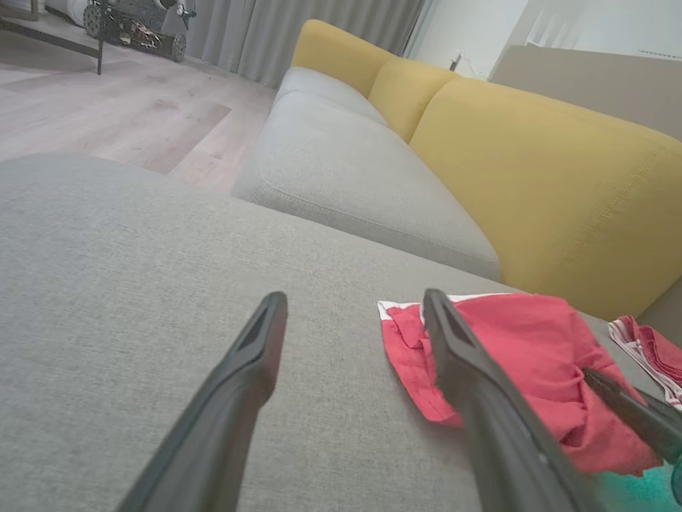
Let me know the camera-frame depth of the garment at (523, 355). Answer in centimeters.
26.1 centimeters
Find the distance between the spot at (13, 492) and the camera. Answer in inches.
5.2 inches
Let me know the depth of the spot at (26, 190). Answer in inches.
11.7 inches
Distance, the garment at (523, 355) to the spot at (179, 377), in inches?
9.5 inches
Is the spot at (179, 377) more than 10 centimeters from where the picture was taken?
Yes
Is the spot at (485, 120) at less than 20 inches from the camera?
No
